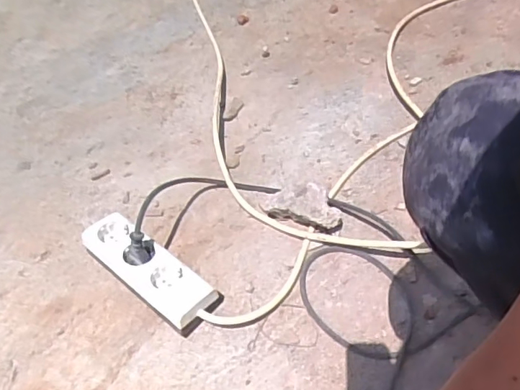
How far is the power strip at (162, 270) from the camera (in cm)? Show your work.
Edges: (87, 227), (198, 324)
Physical span ≈ 18.2 cm
Span in pixels = √((198 − 87)² + (324 − 227)²) = 147 px
Focal length ≈ 500 px
Distance = focal length × physical span / span in pixels = 500 × 18.2 / 147 = 61.9 cm
